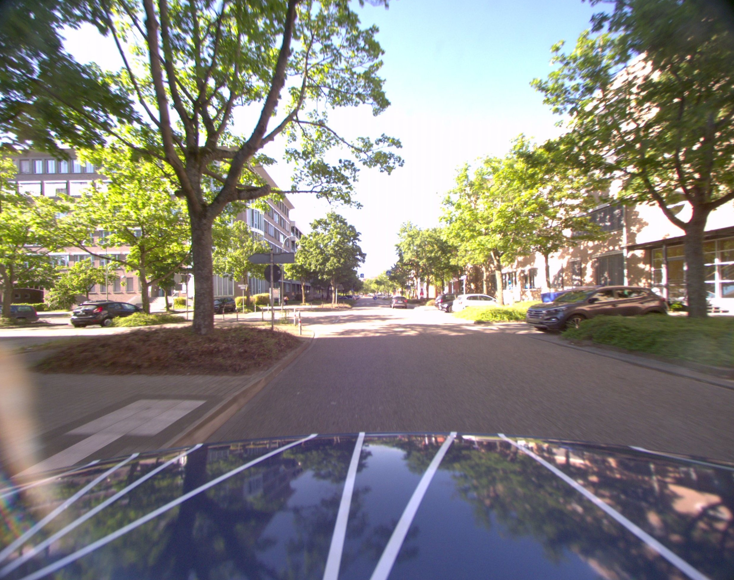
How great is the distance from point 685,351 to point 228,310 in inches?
1302

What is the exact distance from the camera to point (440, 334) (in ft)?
36.6

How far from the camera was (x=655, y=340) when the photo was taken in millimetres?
6289

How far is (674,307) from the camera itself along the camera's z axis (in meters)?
14.8

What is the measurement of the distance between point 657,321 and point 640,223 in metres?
15.2

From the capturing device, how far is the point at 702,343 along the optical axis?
5579mm

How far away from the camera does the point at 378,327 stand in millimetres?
13789

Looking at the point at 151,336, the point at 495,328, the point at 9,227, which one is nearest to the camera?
the point at 151,336

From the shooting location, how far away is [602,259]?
21.1m

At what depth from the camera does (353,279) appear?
54163 millimetres

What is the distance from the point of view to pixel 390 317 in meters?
19.4

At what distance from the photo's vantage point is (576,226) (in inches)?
819

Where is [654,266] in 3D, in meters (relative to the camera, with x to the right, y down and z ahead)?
(18.18, -1.47, 17.57)

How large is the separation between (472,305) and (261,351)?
15979 millimetres

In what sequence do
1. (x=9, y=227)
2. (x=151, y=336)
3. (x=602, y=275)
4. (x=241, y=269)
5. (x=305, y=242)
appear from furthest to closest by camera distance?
(x=305, y=242) → (x=241, y=269) → (x=602, y=275) → (x=9, y=227) → (x=151, y=336)

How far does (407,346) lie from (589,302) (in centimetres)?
663

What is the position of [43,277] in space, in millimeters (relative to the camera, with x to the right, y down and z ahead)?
(-35632, -1334, 29134)

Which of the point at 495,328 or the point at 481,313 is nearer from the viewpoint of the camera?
the point at 495,328

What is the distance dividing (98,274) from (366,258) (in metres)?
30.0

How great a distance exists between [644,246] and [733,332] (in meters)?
13.9

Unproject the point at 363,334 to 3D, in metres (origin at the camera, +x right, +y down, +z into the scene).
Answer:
(-0.18, 1.88, 11.43)

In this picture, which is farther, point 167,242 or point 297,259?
point 297,259

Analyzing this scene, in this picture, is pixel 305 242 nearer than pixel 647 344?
No
